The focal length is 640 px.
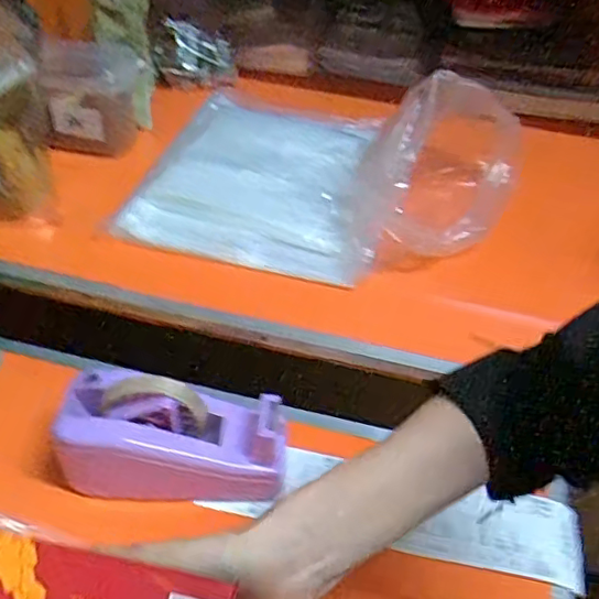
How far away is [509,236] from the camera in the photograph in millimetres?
782

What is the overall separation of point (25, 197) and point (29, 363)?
178mm

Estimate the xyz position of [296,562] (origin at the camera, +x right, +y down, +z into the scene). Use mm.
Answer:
(-1, 125, 304)

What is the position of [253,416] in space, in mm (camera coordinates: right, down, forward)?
(-43, 109, 592)

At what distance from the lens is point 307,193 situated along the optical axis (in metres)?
0.74

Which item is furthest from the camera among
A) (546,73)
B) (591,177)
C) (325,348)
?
(546,73)

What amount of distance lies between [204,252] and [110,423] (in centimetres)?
22.1

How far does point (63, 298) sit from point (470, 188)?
1.635 ft

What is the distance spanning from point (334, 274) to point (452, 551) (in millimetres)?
287

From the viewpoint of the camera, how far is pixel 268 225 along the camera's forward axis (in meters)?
0.70

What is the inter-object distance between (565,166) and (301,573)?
0.65 meters

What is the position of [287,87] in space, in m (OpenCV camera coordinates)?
(-0.017, -0.319, 0.958)

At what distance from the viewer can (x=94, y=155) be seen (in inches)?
31.42

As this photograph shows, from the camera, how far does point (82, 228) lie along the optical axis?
0.68 meters

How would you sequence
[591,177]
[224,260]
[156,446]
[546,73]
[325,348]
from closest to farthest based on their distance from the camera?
[156,446] < [325,348] < [224,260] < [591,177] < [546,73]

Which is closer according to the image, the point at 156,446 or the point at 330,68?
the point at 156,446

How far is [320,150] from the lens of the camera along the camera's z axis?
795 millimetres

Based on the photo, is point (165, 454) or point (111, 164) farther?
point (111, 164)

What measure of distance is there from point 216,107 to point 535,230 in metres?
0.45

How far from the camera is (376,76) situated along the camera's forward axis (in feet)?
3.36

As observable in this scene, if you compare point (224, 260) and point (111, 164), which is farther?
point (111, 164)

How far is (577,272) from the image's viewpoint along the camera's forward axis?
0.78m

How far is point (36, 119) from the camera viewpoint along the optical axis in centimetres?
75.9
